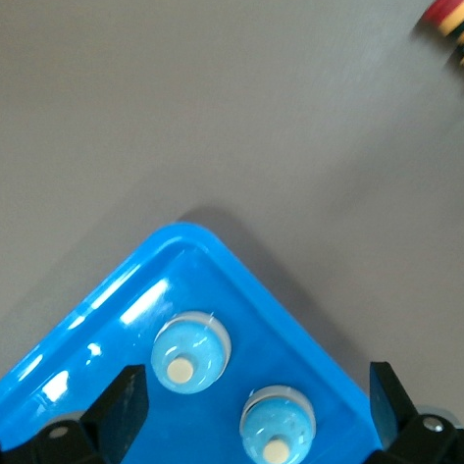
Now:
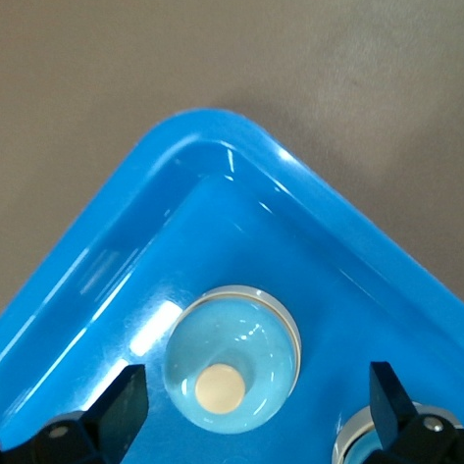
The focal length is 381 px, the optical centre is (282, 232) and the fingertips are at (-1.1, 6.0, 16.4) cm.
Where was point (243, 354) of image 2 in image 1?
[194, 353]
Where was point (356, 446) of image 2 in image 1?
[258, 404]
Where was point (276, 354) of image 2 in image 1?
[212, 354]
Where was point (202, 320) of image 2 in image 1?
[175, 333]
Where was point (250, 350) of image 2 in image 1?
[198, 352]
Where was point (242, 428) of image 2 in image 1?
[191, 391]
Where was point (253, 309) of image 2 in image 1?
[203, 329]
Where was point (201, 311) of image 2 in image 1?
[175, 328]
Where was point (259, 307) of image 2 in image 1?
[207, 328]
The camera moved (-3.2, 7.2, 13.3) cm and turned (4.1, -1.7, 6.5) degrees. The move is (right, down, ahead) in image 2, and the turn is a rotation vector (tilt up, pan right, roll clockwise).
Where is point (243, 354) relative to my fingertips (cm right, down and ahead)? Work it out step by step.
Match in image 1: (194, 353)
Lens distortion: small
With the camera's turn undone = (194, 353) rotated by (-4.1, 1.7, -6.5) degrees = (220, 392)
Disparity in y = 392 - 354 = 38 px
Pixels from centre = 392 - 232 = 160 px
Depth = (focal length · move down - pixels from centre · move ahead) / disparity = (381 · 7.2 - 160 · 13.3) / 38 = (2743.2 - 2128) / 38 = 615.2 / 38 = 16.2 cm
Right of the camera = (x - centre x) · depth / focal length = (243 - 282) · 16.2 / 381 = -1.7 cm
Down from the camera = (y - centre y) · depth / focal length = (354 - 232) · 16.2 / 381 = 5.2 cm
From the fingertips = (right, down, depth) - fingertips = (-1.7, 5.2, 16.2) - (-1.1, 6.0, 16.4) = (-0.6, -0.8, -0.2) cm
Between the fingers? yes
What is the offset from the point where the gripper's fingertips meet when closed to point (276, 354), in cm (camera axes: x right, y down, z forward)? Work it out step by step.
Match in image 1: (212, 354)
Lens distortion: small
With the camera's turn undone = (212, 354) rotated by (-4.1, 1.7, -6.5) degrees = (238, 391)
Disparity in x = 238 - 276 = -38 px
Pixels from centre = 238 - 282 = -44 px
Depth = (focal length · move right - pixels from centre · move ahead) / disparity = (381 · (-3.2) - (-44) · 13.3) / (-38) = (-1219.2 - (-585.2)) / (-38) = -634 / (-38) = 16.7 cm
Right of the camera = (x - centre x) · depth / focal length = (276 - 282) · 16.7 / 381 = -0.3 cm
Down from the camera = (y - centre y) · depth / focal length = (354 - 232) · 16.7 / 381 = 5.3 cm
From the fingertips = (right, down, depth) - fingertips = (-0.3, 5.3, 16.7) - (-1.1, 6.0, 16.4) = (0.8, -0.7, 0.3) cm
Between the fingers? yes
